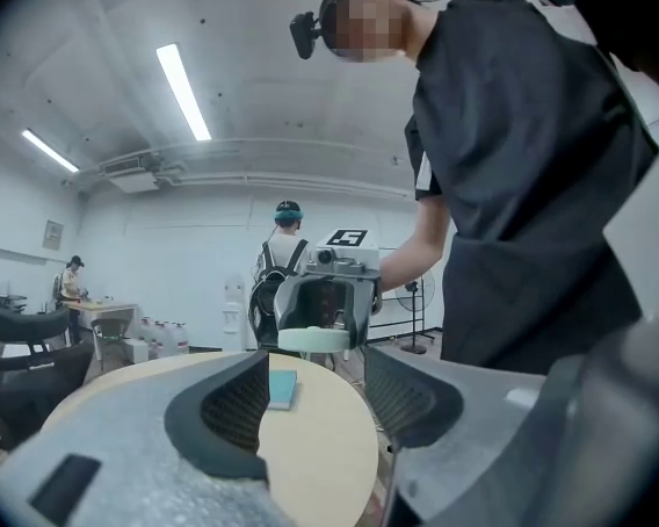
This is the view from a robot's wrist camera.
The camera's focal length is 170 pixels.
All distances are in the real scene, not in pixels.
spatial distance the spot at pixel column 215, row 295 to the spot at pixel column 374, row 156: 3.71 m
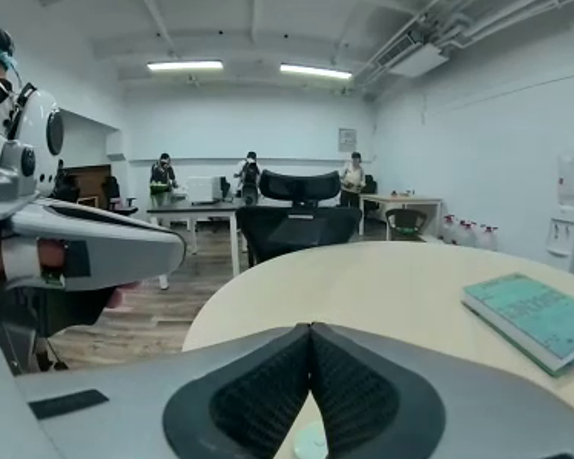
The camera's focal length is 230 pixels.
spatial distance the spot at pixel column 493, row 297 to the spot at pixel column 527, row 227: 2.52 m
